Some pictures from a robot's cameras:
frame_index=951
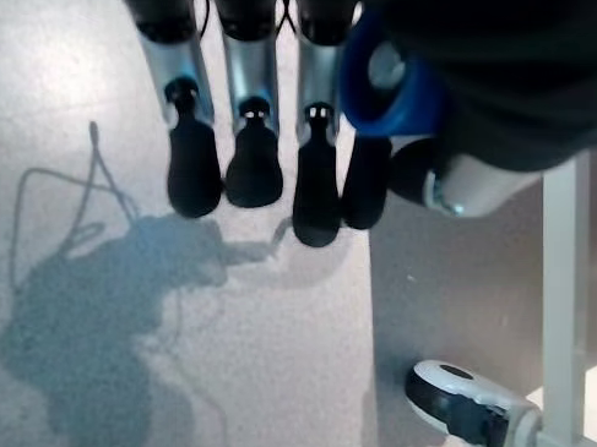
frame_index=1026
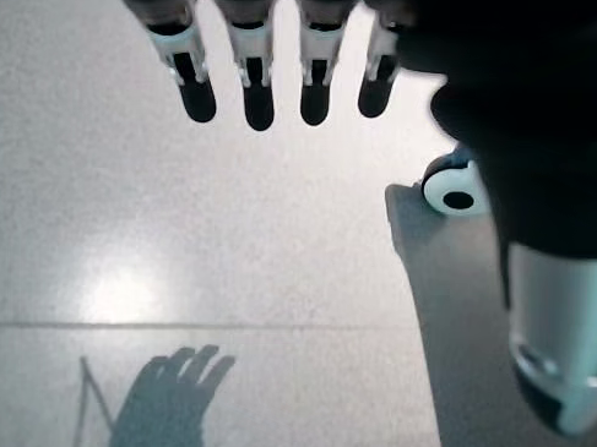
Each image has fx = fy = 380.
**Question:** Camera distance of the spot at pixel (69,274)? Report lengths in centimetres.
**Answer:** It's roughly 38.6 cm from the lens.

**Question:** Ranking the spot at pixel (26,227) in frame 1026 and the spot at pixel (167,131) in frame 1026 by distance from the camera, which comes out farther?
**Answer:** The spot at pixel (167,131) in frame 1026, it's more distant.

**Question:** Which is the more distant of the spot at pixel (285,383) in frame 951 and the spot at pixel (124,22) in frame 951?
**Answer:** The more distant is the spot at pixel (285,383) in frame 951.

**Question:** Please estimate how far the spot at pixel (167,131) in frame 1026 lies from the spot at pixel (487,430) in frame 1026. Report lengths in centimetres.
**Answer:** Roughly 59.4 cm.

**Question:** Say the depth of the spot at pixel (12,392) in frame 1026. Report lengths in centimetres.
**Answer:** 32.8 cm or so.

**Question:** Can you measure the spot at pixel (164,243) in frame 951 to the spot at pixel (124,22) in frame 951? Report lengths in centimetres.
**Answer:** 21.1 cm or so.

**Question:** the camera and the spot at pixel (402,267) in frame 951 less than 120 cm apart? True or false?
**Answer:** true

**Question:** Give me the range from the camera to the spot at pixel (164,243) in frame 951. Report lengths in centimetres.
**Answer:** Its depth is about 39.4 cm.

